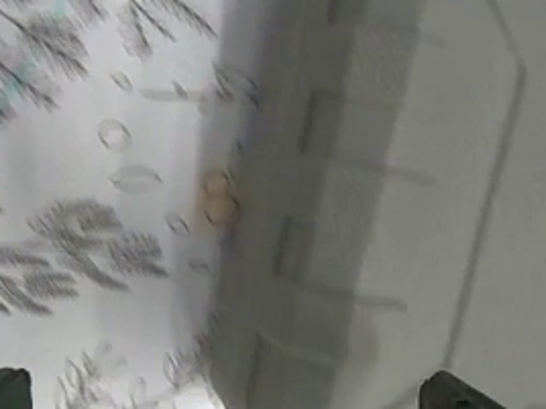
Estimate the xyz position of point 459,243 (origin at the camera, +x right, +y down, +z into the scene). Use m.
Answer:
(0.039, 0.008, 0.167)

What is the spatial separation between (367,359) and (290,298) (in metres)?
0.021

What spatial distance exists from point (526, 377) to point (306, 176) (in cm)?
7.5

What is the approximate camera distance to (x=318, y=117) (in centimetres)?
15.5

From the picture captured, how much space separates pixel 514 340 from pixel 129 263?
0.296ft

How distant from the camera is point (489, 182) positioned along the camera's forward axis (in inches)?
6.63

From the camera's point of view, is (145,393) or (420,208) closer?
(420,208)

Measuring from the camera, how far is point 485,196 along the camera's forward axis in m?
0.169

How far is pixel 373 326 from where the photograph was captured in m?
0.160

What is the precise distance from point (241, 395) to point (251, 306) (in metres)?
0.020

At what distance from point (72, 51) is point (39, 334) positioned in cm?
6.3

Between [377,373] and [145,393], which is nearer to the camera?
[377,373]

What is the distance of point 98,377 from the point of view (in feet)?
0.607

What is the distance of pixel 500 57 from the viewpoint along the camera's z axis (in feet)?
0.539

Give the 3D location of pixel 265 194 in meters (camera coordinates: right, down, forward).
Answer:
(-0.002, -0.002, 0.173)

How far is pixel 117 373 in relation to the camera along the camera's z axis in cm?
18.7

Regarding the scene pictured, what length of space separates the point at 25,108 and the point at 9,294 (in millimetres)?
40

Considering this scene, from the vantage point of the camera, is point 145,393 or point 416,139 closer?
point 416,139

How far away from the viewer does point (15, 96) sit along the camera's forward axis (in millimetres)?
167

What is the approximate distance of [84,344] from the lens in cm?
18.2

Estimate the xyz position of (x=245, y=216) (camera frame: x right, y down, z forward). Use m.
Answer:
(-0.007, 0.003, 0.187)
